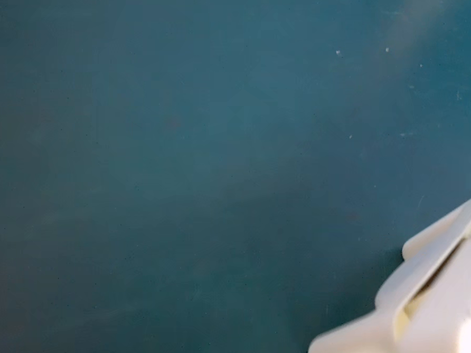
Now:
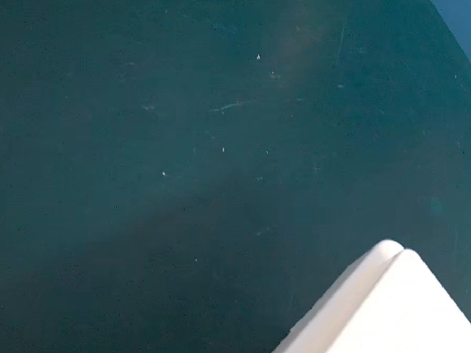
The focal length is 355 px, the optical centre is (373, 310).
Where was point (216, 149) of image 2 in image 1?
[381, 47]
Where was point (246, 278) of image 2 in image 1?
[386, 170]
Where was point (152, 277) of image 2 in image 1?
[316, 137]
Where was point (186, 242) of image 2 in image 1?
[345, 118]
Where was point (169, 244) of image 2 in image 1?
[333, 114]
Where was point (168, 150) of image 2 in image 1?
[344, 33]
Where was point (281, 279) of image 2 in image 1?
[413, 182]
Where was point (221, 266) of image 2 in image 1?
[369, 150]
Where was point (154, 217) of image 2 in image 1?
[325, 87]
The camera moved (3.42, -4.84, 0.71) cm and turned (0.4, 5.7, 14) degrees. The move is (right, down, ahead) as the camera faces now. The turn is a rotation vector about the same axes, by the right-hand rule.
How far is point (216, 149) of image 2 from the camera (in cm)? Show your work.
In image 1: (381, 47)
Lens distortion: small, but non-square pixels can throw off triangulation
Depth by eye: about 18.1 cm
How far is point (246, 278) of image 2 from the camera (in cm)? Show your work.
In image 1: (386, 170)
Lens distortion: small, but non-square pixels can throw off triangulation
Depth by eye: about 17.2 cm
